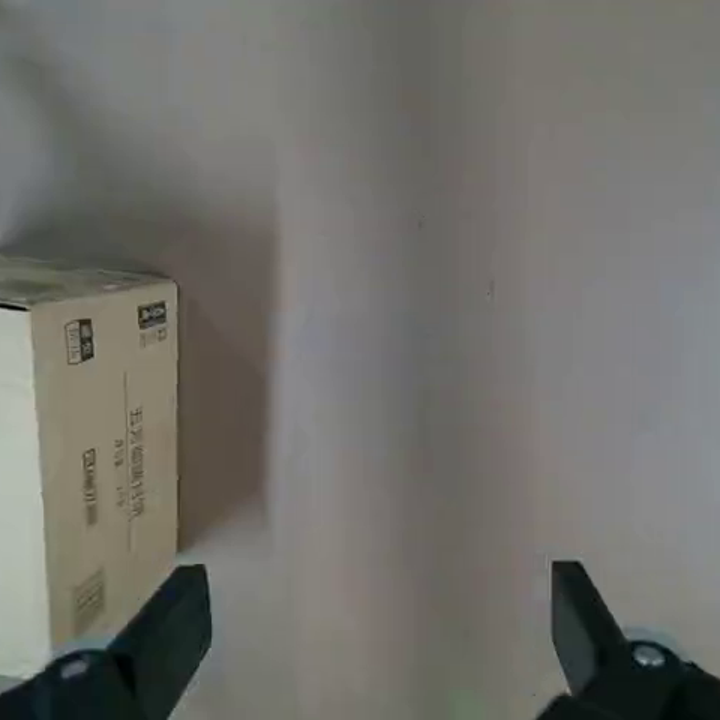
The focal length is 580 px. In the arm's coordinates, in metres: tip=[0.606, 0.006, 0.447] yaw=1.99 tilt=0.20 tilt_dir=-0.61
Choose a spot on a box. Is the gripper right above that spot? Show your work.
Box: pixel (57, 467)
Going straight down, the gripper lands at: (486, 322)
Error right in the picture ≈ -0.339 m
Error up in the picture ≈ -0.099 m
Picture right, in the arm's axes = (cos(yaw), sin(yaw)) = (cos(1.99), sin(1.99)) = (-0.407, 0.913)
Picture up, in the arm's axes = (-sin(yaw), cos(yaw)) = (-0.913, -0.407)
Move = error right × picture right + error up × picture up = -0.339 × (-0.407, 0.913) + (-0.099) × (-0.913, -0.407) = (0.228, -0.269) m
Target = tip + move = (0.606, 0.006) + (0.228, -0.269) = (0.834, -0.263) m
Length of the move = √(0.228² + (-0.269)²) = 0.353 m
Lined up (within 0.02 m)? 0.353 ≥ 0.02, so no
